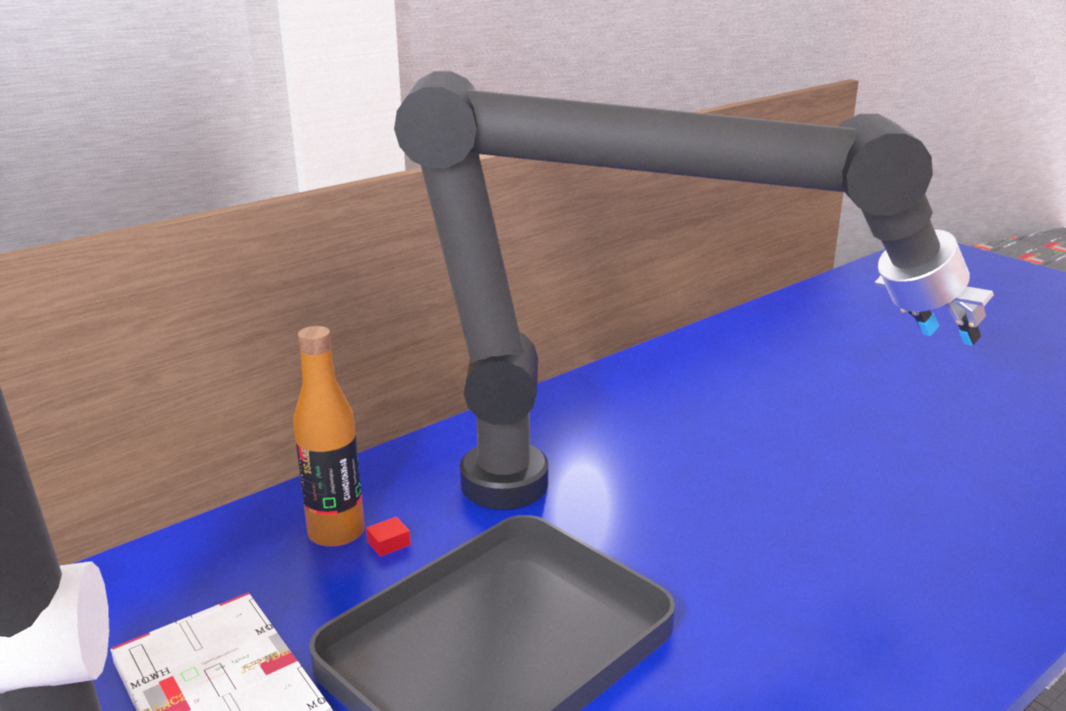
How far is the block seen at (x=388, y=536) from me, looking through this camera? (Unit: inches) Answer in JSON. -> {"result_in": 39.4}
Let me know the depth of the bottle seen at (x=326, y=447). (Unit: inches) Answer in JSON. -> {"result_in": 38.0}
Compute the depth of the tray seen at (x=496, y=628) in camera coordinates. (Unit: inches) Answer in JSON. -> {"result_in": 35.4}
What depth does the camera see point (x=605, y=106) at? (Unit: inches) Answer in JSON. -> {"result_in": 35.7}
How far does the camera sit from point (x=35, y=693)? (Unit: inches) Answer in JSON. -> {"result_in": 25.9}
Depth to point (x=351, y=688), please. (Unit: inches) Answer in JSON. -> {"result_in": 31.5}
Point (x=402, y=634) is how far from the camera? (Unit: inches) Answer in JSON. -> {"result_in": 35.1}
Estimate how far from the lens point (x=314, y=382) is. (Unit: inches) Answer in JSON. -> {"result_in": 37.3}
